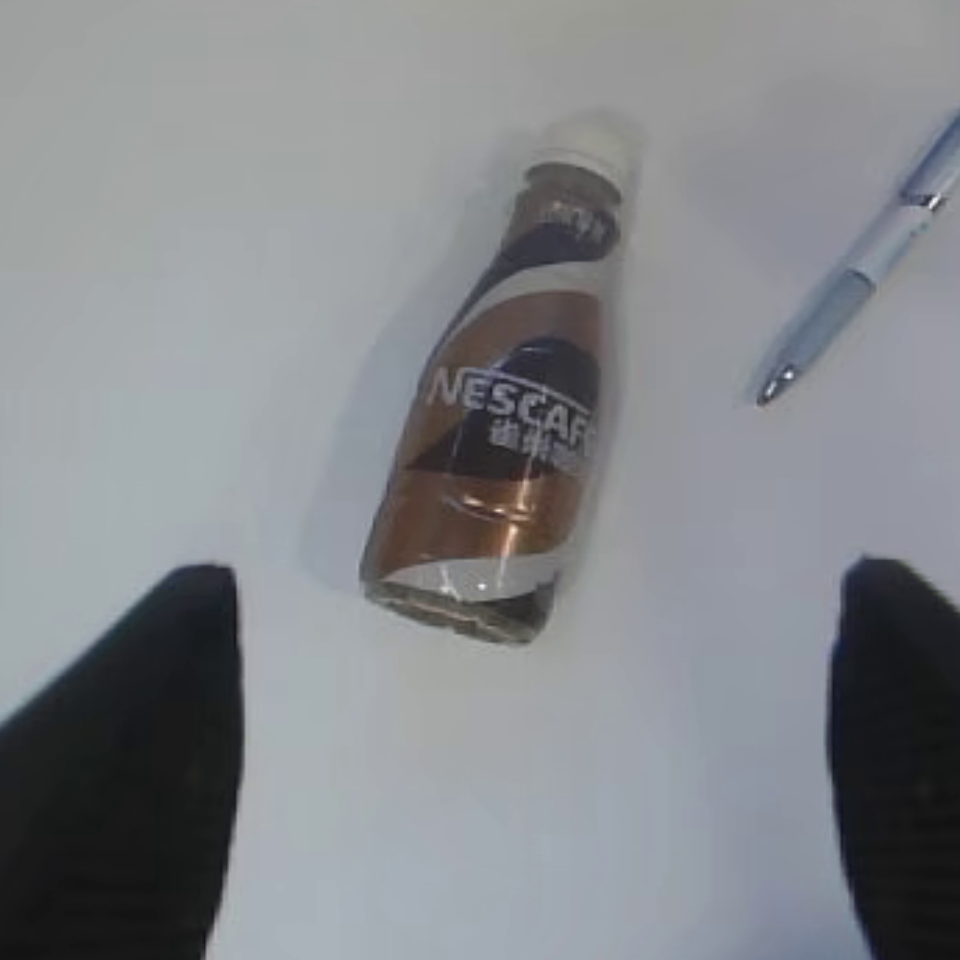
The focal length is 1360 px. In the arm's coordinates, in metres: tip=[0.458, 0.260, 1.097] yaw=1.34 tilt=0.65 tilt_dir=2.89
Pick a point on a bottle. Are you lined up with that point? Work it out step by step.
Bottle: pixel (482, 510)
Where the gripper would land if lowered straight down: (501, 685)
Gap right in the picture ~ -0.007 m
Gap up in the picture ~ 0.047 m
Picture right, in the arm's axes = (cos(yaw), sin(yaw)) = (cos(1.34), sin(1.34)) = (0.229, 0.973)
Picture up, in the arm's axes = (-sin(yaw), cos(yaw)) = (-0.973, 0.229)
Move = gap right * picture right + gap up * picture up = -0.007 * (0.229, 0.973) + 0.047 * (-0.973, 0.229) = (-0.047, 0.004) m
Goal = tip + move = (0.458, 0.260) + (-0.047, 0.004) = (0.411, 0.264) m
Distance to move = sqrt((-0.047)**2 + 0.004**2) = 0.047 m
Lined up (within 0.02 m)? 0.047 >= 0.02, so no
